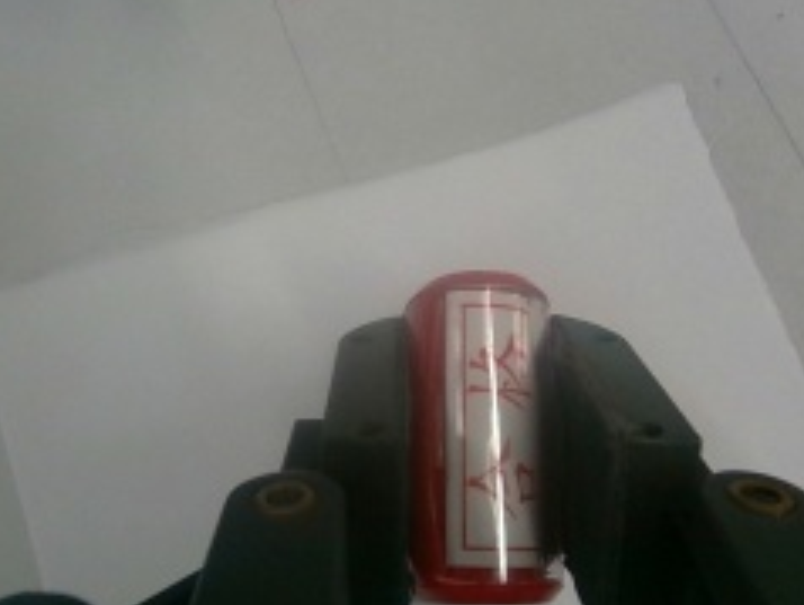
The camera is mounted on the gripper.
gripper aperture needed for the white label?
11 mm

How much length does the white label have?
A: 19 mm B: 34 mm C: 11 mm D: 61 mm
B

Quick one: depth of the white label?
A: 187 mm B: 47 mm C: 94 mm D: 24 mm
C

